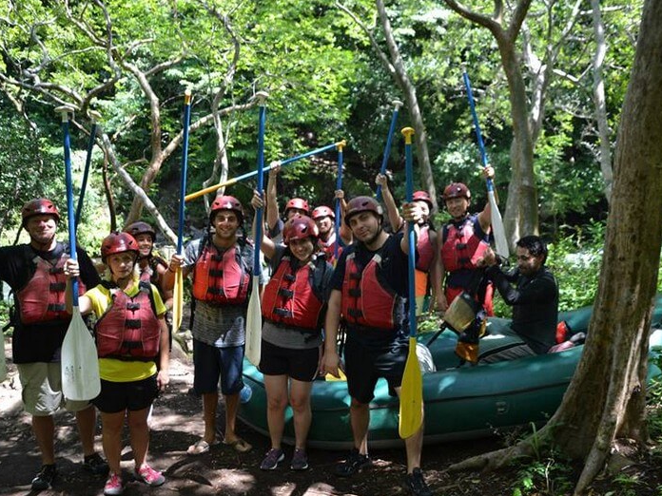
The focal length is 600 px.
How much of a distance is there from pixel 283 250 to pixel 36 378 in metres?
1.69

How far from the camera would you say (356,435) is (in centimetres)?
381

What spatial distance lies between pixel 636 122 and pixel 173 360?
5062mm

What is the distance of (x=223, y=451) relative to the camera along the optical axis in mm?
4170

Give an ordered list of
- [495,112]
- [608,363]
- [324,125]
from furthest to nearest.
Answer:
[324,125]
[495,112]
[608,363]

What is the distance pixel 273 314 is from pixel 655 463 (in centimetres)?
224

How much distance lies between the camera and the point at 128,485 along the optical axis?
3636mm

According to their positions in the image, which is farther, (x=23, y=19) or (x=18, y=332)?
(x=23, y=19)

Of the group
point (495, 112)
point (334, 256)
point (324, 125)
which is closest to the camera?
point (334, 256)

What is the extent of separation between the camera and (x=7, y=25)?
355 inches

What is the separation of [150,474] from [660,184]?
3.28 m

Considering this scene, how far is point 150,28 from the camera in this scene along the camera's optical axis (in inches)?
358

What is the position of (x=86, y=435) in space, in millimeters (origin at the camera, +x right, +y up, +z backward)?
(-1579, -1211, -3787)

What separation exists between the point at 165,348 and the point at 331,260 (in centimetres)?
213

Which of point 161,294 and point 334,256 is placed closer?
point 161,294

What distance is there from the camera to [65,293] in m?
3.46

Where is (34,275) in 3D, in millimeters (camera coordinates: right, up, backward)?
(-1736, -159, -3444)

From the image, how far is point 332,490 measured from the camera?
362cm

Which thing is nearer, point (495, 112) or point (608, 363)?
point (608, 363)

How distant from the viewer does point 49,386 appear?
3.53 meters

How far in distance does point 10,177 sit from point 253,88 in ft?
14.0

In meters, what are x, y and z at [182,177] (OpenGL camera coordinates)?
(-1.13, 0.54, -4.50)

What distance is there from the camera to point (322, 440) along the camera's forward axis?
13.5 ft
